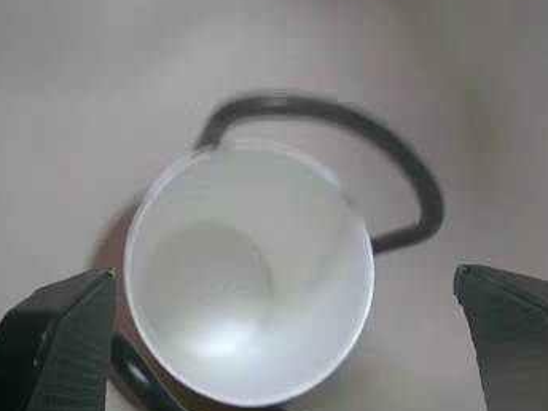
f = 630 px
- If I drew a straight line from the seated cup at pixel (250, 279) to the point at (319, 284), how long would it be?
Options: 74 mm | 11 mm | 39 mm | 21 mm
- 39 mm
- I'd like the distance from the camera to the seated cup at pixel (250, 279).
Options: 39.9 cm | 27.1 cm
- 27.1 cm
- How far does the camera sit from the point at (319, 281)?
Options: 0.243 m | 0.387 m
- 0.243 m
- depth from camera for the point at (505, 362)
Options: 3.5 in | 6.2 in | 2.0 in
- 3.5 in
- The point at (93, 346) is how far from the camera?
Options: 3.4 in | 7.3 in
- 3.4 in
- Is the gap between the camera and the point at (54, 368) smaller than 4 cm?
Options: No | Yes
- No
